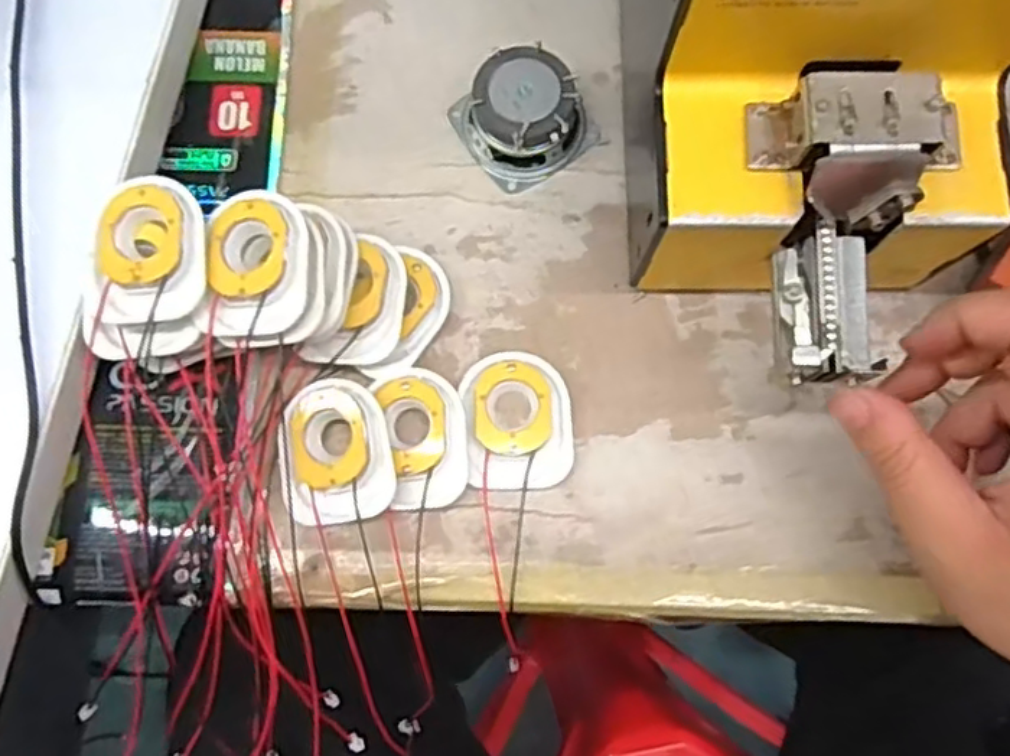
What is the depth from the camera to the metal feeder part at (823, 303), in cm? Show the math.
Opposite edges: (823, 221), (851, 378)
Actual size across the line of sight ≈ 5.7 cm
Size in the image = √((851 − 823)² + (378 − 221)²) = 159 px
Focal length ≈ 830 px
Depth = focal length × actual size / size in the image = 830 × 5.7 / 159 = 29.8 cm
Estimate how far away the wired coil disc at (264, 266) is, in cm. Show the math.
Opposite edges: (257, 191), (257, 339)
Actual size across the line of sight ≈ 5.8 cm
Size in the image = 339 − 191 = 148 px
Depth = focal length × actual size / size in the image = 830 × 5.8 / 148 = 32.5 cm
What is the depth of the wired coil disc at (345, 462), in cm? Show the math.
Opposite edges: (338, 378), (338, 525)
Actual size across the line of sight ≈ 6.0 cm
Size in the image = 525 − 378 = 147 px
Depth = focal length × actual size / size in the image = 830 × 6.0 / 147 = 33.9 cm
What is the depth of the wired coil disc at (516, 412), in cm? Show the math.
Opposite edges: (516, 351), (516, 490)
Actual size across the line of sight ≈ 5.9 cm
Size in the image = 490 − 351 = 139 px
Depth = focal length × actual size / size in the image = 830 × 5.9 / 139 = 35.2 cm
